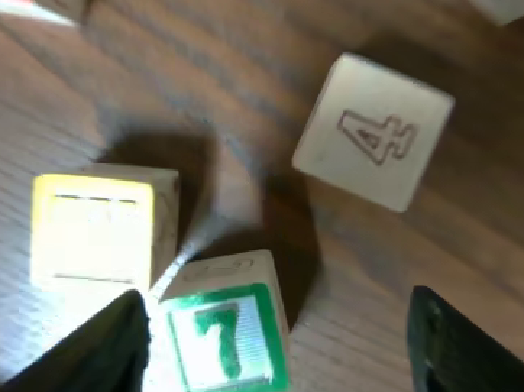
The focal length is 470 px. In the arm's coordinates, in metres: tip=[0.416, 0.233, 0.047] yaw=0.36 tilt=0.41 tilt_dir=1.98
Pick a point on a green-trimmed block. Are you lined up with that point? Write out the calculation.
Green-trimmed block: at (223, 303)
Going straight down, the gripper lands at: (270, 295)
Offset right in the image ≈ -0.011 m
Offset up in the image ≈ -0.001 m
Image right, in the arm's axes = (cos(yaw), sin(yaw)) = (cos(0.36), sin(0.36)) = (0.936, 0.352)
Image up, in the arm's axes = (-sin(yaw), cos(yaw)) = (-0.352, 0.936)
Move = offset right * image right + offset up * image up = -0.011 * (0.936, 0.352) + (-0.001) * (-0.352, 0.936) = (-0.010, -0.005) m
Target = tip + move = (0.416, 0.233) + (-0.010, -0.005) = (0.406, 0.228) m
Distance to move = sqrt((-0.010)^2 + (-0.005)^2) = 0.011 m
Lined up (within 0.02 m)? 0.011 < 0.02, so yes
